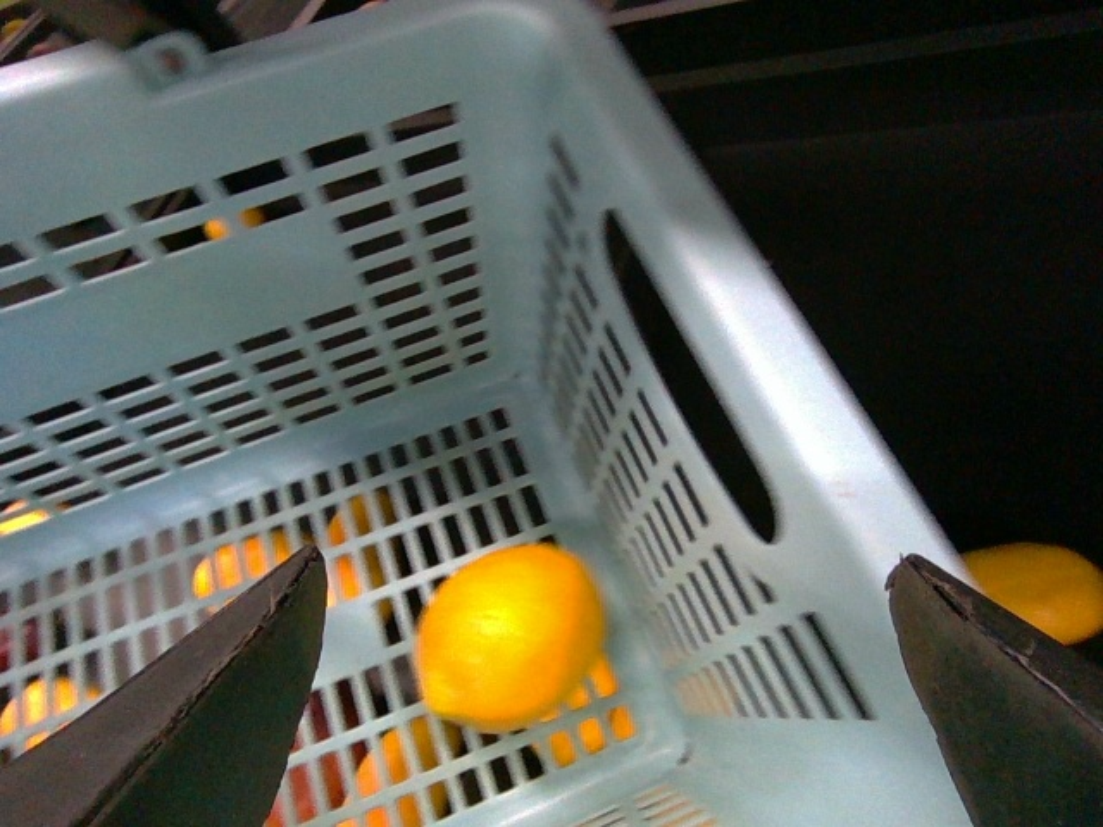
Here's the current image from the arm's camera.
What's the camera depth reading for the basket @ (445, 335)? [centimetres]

31.4

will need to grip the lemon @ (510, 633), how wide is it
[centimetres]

7.8

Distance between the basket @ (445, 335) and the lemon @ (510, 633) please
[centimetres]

13.5

